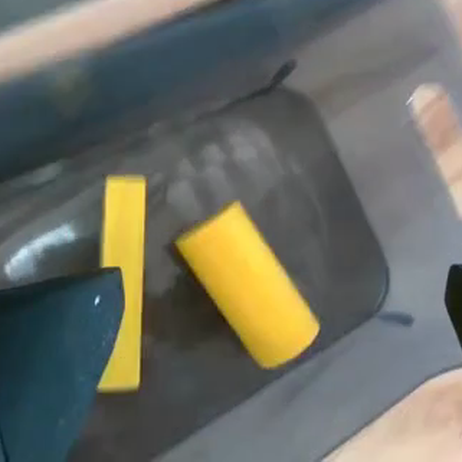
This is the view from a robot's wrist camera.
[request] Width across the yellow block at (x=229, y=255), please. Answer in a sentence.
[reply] It's about 1.1 inches across.
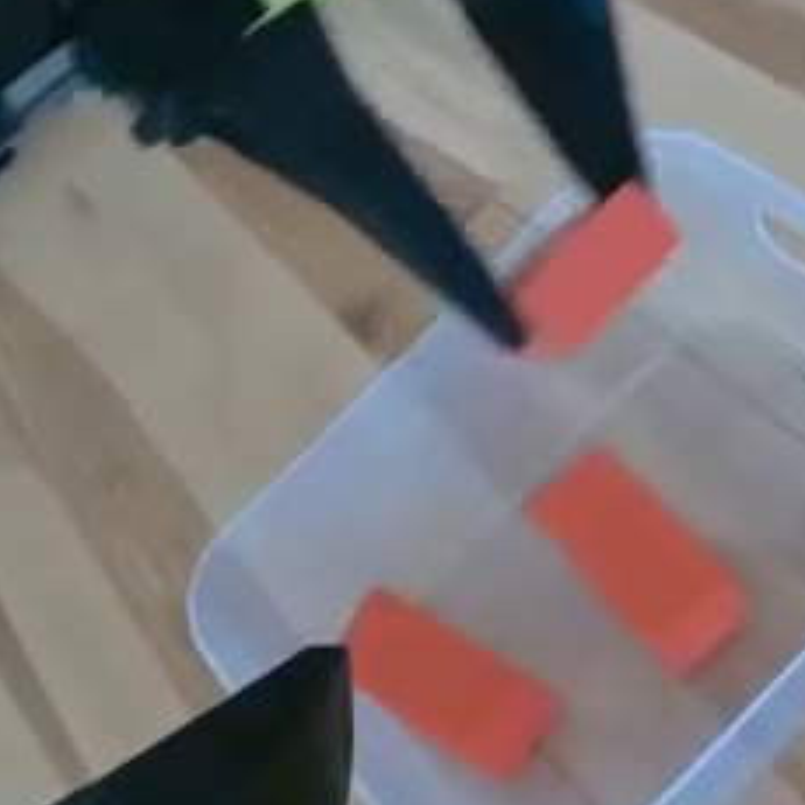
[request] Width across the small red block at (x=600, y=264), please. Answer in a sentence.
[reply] It's about 0.7 inches across.
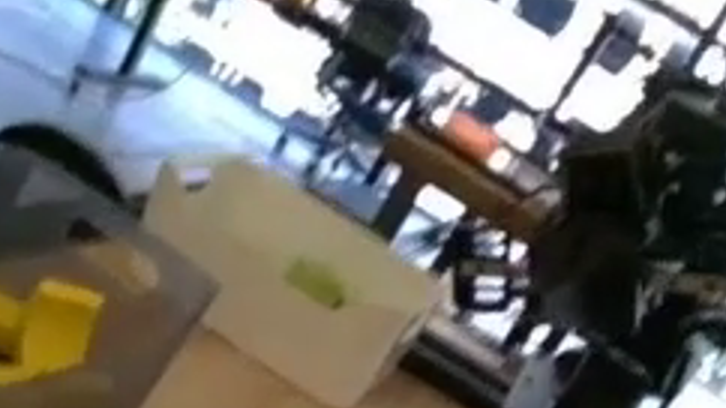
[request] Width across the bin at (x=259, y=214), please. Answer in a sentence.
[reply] It's about 7.5 inches across.
